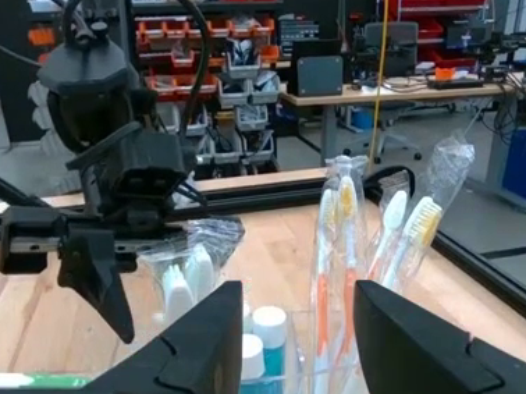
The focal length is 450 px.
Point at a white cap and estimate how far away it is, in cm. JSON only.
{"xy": [269, 316], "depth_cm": 30.7}
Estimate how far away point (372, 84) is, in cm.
260.3
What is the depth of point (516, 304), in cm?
46.1
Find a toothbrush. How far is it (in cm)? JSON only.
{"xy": [327, 202], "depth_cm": 34.2}
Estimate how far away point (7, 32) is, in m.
3.52
